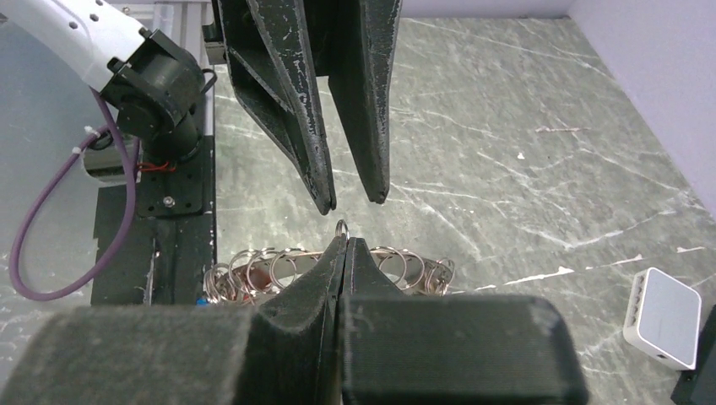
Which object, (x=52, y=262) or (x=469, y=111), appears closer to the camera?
(x=52, y=262)

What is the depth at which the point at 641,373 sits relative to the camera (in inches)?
16.39

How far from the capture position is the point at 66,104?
47.5cm

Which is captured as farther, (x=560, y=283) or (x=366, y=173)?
(x=560, y=283)

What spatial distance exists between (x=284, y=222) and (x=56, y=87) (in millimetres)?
364

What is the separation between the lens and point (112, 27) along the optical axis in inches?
12.85

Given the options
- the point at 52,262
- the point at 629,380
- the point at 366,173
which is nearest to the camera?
the point at 366,173

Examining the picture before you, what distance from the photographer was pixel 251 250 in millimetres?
419

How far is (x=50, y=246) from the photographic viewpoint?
0.387 m

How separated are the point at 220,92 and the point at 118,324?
554mm

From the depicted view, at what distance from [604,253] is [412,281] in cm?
27.6

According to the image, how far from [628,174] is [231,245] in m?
0.588

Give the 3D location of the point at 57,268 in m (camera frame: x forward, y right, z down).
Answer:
(0.378, -0.320, 0.071)

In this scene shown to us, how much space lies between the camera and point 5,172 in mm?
419

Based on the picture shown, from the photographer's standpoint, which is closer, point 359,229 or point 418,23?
point 359,229

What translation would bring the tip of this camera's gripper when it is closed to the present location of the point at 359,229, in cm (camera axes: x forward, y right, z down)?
(30.3, -0.1, 1.7)

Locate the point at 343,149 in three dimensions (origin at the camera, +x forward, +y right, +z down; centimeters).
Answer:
(50.7, -3.0, -7.1)

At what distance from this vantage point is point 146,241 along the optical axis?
403 millimetres

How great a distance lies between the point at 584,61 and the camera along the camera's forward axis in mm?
689

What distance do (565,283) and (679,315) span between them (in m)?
0.132

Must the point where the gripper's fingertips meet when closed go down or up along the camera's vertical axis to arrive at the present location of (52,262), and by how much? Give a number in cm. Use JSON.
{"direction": "down", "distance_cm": 4.6}

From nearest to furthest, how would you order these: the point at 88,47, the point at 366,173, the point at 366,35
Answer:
the point at 366,35 < the point at 366,173 < the point at 88,47

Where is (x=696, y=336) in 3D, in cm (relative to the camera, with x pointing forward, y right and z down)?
(42.3, 38.7, 15.8)

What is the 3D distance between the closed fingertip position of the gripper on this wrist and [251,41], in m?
0.096

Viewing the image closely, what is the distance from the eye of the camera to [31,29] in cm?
31.2

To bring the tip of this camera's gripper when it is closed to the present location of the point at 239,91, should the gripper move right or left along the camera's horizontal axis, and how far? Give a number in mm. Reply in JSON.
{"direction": "left", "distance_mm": 52}

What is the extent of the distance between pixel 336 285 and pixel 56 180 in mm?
479
